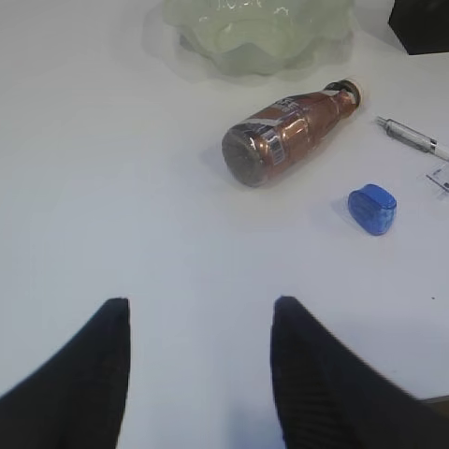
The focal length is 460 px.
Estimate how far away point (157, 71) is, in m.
0.540
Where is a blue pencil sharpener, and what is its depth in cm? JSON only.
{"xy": [371, 205], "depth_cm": 38.0}
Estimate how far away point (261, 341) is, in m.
0.342
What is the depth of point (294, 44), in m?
0.563
